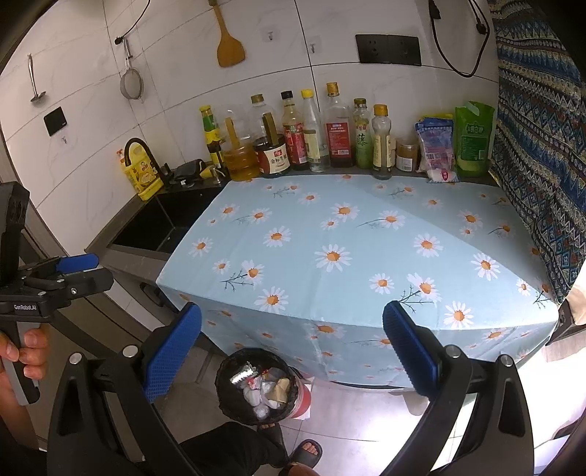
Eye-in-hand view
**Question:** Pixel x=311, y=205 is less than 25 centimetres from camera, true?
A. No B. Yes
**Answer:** A.

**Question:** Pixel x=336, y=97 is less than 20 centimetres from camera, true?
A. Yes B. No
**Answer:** B.

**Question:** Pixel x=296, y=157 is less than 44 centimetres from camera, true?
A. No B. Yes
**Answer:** A.

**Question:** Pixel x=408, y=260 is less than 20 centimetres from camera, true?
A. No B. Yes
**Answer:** A.

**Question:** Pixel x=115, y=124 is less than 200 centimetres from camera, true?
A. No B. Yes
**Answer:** B.

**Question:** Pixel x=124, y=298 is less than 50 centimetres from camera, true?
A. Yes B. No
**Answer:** B.

